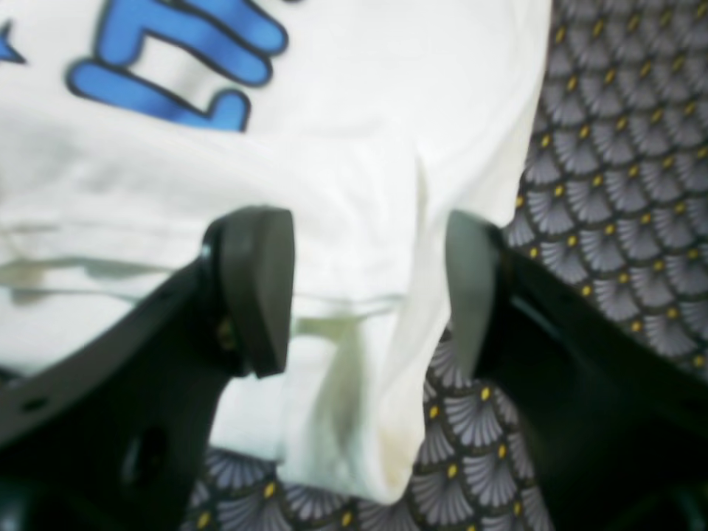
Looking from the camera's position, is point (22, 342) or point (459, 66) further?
point (459, 66)

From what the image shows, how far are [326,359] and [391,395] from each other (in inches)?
1.23

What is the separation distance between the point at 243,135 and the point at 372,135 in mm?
57

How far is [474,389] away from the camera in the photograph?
7.62 inches

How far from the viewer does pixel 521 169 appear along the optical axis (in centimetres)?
21.0

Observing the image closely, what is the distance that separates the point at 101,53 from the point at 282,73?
0.073 meters

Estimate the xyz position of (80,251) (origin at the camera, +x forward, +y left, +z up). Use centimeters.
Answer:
(15.3, 10.1, 0.5)

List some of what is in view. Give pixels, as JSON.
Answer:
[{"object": "folded sleeve", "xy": [190, 184]}]

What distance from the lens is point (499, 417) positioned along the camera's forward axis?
194 mm

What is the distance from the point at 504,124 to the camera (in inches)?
8.03

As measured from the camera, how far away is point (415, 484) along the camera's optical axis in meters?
0.186

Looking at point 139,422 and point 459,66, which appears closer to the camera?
point 139,422

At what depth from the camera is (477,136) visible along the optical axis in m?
0.199

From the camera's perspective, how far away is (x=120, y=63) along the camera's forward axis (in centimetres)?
16.9

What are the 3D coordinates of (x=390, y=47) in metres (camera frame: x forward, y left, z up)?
(0.199, -0.018, 0.108)

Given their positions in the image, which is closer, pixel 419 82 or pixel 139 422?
pixel 139 422

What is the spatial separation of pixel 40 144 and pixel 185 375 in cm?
12.9

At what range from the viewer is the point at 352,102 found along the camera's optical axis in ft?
0.631
